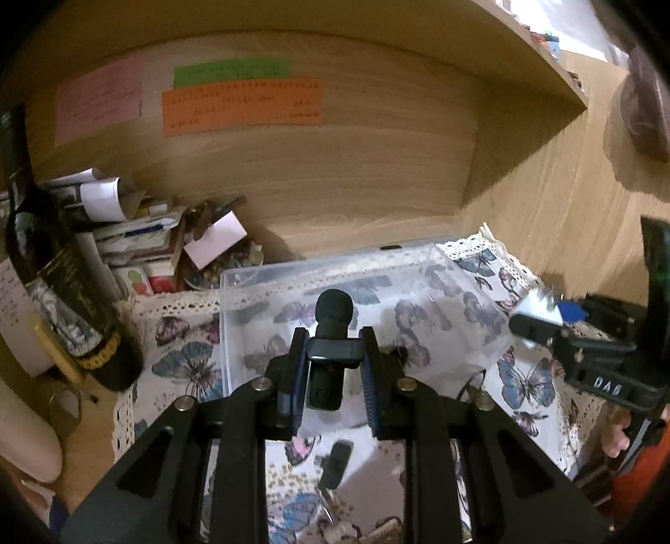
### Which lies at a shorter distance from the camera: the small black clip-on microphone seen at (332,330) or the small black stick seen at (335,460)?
the small black clip-on microphone

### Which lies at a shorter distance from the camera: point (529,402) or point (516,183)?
point (529,402)

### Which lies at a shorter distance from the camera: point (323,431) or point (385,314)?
point (323,431)

